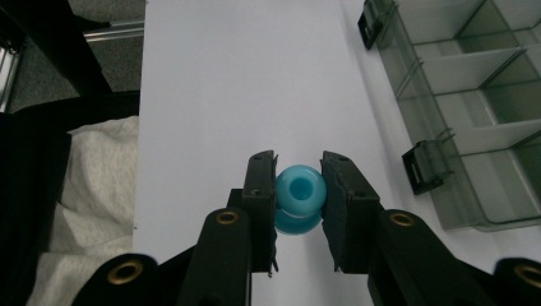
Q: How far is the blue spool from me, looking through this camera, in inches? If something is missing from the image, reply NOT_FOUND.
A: 3.6 inches.
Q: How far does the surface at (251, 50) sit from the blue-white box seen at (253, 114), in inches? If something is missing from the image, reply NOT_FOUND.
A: NOT_FOUND
